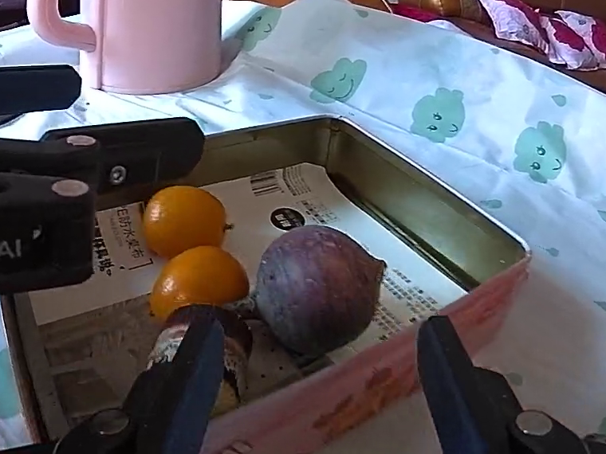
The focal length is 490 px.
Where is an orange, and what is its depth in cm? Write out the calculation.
Position in the image: (202, 272)
Edges: (151, 290), (242, 266)
Span in pixels = √((242 − 151)² + (290 − 266)²) = 94 px
Actual span ≈ 3.8 cm
Distance from the camera = focal length × actual span / span in pixels = 490 × 3.8 / 94 = 19.8 cm
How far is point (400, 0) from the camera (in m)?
2.562
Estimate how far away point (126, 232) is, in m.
0.233
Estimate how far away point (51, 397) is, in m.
0.153
